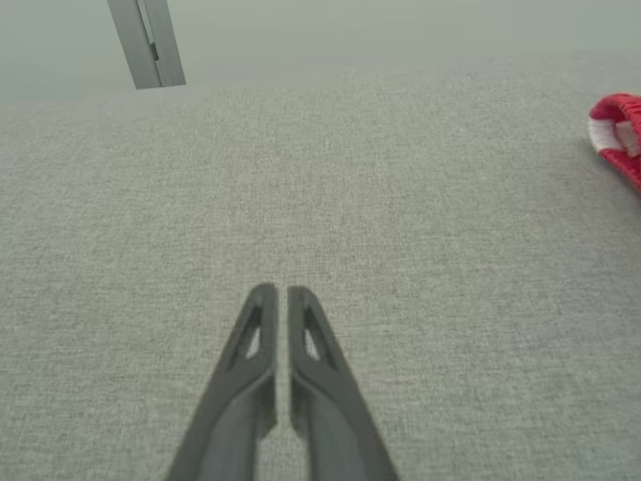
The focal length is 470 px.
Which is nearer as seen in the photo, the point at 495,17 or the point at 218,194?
the point at 218,194

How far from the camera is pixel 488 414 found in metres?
0.16

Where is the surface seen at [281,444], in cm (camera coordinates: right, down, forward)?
(-1.2, 6.5, 14.7)

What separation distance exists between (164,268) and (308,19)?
532 millimetres

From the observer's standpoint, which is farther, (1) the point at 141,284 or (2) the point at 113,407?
(1) the point at 141,284

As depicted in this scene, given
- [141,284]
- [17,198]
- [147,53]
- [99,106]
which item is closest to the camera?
[141,284]

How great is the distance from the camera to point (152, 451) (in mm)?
148

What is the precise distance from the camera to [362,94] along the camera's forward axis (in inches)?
13.33

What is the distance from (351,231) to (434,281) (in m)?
0.04

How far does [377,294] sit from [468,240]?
5.3cm

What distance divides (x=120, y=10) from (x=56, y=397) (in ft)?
1.99

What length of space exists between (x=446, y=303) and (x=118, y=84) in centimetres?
64.6

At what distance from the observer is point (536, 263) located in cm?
20.4

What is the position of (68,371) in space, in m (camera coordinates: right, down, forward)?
(-0.097, 0.051, 0.169)

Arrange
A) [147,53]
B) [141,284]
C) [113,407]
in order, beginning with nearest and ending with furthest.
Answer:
1. [113,407]
2. [141,284]
3. [147,53]

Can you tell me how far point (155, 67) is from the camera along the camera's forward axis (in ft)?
2.18

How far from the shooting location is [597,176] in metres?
0.25

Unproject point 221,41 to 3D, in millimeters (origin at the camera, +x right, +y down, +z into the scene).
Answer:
(-138, -277, 649)

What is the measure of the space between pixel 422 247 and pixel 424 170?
6.0 cm

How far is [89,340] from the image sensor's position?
0.18 meters

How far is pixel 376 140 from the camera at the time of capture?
0.28 m

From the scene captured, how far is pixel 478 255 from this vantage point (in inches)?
8.21

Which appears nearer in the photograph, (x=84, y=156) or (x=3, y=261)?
(x=3, y=261)
